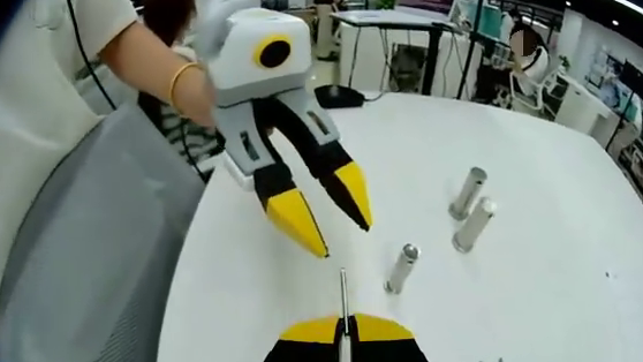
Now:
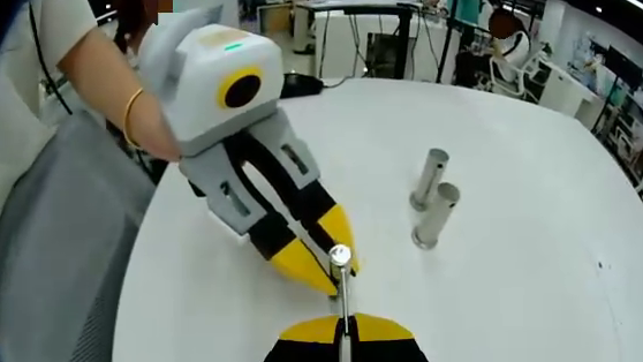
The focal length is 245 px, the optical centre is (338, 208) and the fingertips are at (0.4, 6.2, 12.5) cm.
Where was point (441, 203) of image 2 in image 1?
[479, 212]
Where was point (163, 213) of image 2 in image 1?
[210, 214]
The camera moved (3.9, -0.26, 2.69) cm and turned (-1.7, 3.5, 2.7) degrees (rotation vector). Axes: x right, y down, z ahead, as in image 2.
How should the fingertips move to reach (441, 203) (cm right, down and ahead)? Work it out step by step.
In image 1: (479, 212)
Lens distortion: too large to triangulate
Estimated depth ≈ 17.0 cm
Right of the camera ≈ 7.6 cm
Down from the camera ≈ -0.4 cm
Offset = (right, down, depth) − fingertips = (7.6, -0.4, 17.0) − (0.4, 6.2, 12.5) = (7.2, -6.6, 4.5) cm
Between the fingers? no
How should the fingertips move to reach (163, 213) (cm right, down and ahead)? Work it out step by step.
In image 1: (210, 214)
Lens distortion: too large to triangulate
Estimated depth ≈ 23.1 cm
Right of the camera ≈ -20.3 cm
Down from the camera ≈ 0.7 cm
Offset = (right, down, depth) − fingertips = (-20.3, 0.7, 23.1) − (0.4, 6.2, 12.5) = (-20.7, -5.5, 10.6) cm
Between the fingers? no
